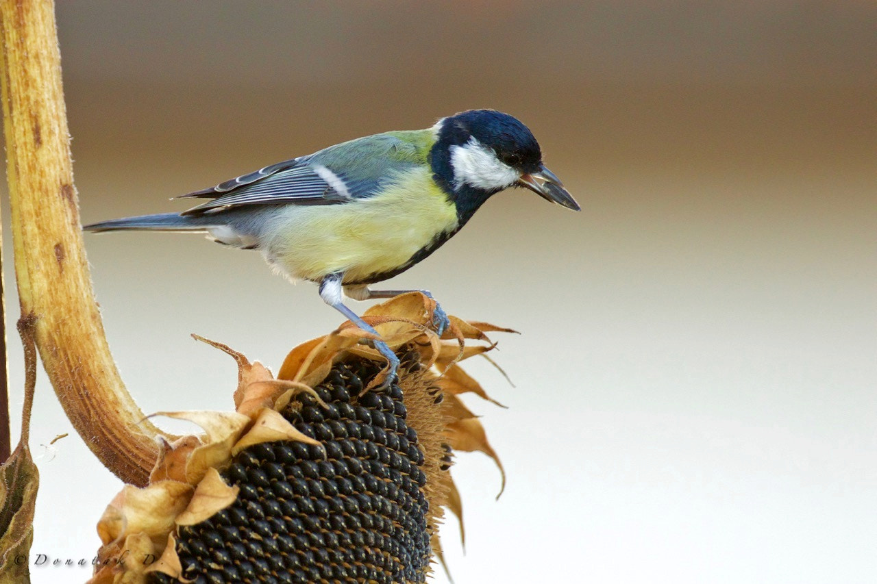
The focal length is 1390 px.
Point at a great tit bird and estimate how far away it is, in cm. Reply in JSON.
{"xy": [365, 205], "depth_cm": 37.4}
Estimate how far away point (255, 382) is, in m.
0.299
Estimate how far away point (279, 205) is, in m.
0.376
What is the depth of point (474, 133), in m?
0.378
